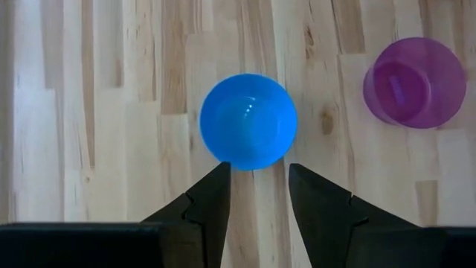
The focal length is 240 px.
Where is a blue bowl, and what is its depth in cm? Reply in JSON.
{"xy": [248, 115], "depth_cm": 34.1}
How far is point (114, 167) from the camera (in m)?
0.337
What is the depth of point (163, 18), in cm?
35.4
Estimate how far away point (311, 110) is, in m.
0.344
